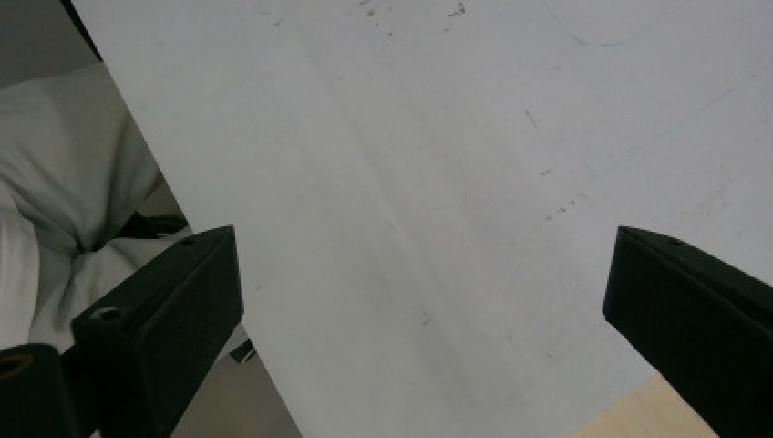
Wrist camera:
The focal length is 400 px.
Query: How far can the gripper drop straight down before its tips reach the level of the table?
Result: Roughly 146 millimetres.
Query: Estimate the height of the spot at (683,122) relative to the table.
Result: Roughly 0 millimetres.
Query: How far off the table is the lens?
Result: Roughly 258 millimetres.
